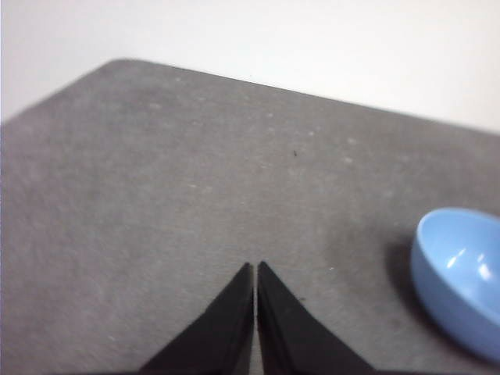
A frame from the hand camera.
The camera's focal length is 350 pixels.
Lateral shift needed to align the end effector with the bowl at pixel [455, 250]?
It comes to 17.6 centimeters right.

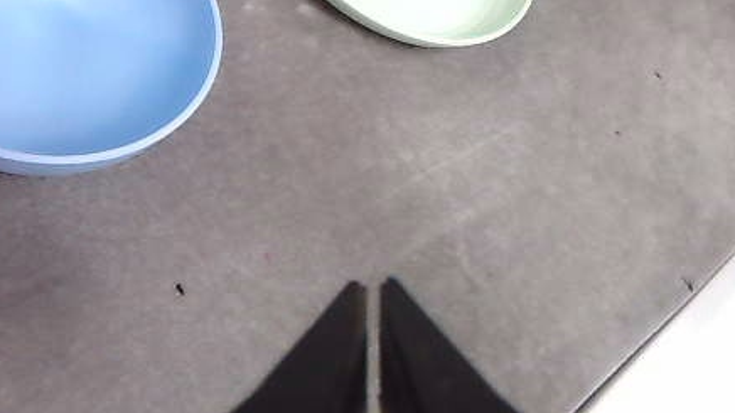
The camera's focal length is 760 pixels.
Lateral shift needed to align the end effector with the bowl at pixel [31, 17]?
It comes to 15.4 centimeters left.

